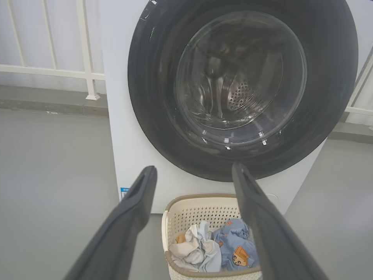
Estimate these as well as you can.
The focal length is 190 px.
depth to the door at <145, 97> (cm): 40.8
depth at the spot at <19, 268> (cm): 48.5
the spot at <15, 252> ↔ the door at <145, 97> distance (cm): 54.2
